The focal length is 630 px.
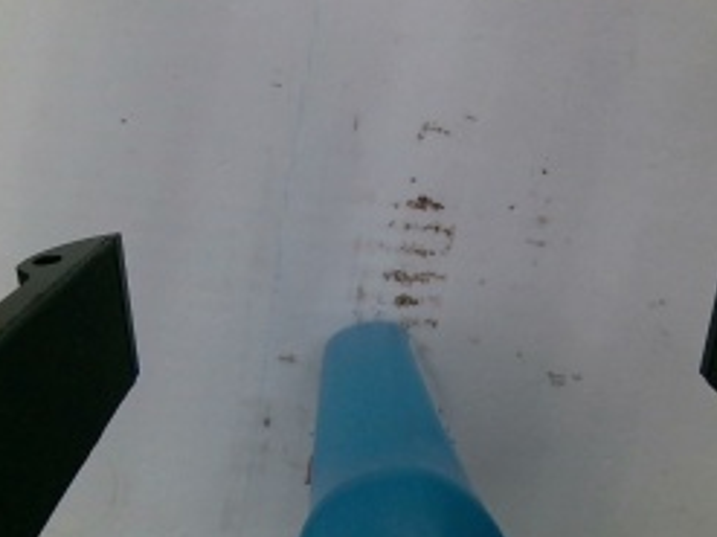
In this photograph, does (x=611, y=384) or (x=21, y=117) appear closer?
(x=21, y=117)

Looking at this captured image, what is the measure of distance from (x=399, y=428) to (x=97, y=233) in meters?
0.181

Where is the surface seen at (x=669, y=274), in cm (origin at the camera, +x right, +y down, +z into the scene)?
(14.4, 0.3, 29.0)

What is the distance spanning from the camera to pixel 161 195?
28.2cm

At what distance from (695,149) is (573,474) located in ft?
0.531

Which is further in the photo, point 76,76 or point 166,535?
point 166,535

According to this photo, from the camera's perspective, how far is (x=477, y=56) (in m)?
0.277

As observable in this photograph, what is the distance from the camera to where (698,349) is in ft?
0.968

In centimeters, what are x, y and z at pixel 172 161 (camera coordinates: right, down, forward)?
(-8.3, -4.8, 28.1)

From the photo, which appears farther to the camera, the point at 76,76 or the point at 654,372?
the point at 654,372

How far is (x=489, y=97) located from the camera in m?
0.279

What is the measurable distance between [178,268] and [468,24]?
0.557 ft

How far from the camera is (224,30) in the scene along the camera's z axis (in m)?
0.274

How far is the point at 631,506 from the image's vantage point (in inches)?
12.01

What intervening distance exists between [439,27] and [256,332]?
16.0cm

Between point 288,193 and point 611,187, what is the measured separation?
0.146 m

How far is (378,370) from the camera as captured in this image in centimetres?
22.4

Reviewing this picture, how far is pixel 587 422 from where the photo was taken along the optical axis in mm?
299

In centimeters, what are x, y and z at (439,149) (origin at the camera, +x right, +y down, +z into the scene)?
(3.7, -5.4, 28.2)

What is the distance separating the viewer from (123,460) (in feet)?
0.978

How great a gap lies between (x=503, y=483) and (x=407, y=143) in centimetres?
16.6
